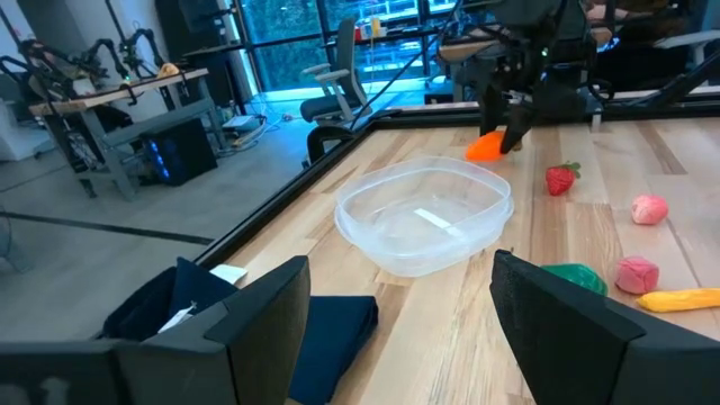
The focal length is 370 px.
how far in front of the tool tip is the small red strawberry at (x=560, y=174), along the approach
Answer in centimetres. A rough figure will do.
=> Around 32cm forward.
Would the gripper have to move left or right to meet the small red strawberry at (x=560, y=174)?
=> The answer is right.
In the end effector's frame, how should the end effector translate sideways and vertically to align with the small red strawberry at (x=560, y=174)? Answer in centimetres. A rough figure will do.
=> Move the gripper 22cm right and 6cm down.
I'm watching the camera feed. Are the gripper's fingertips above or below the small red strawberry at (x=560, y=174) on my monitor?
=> In the image, the gripper's fingertips are below the small red strawberry at (x=560, y=174).
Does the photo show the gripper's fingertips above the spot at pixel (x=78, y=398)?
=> Yes.
